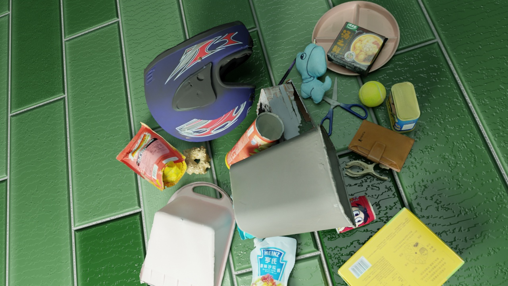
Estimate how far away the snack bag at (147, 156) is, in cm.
98.8
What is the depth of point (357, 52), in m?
0.921
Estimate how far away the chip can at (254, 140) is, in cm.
87.5
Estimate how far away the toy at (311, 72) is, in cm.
96.9
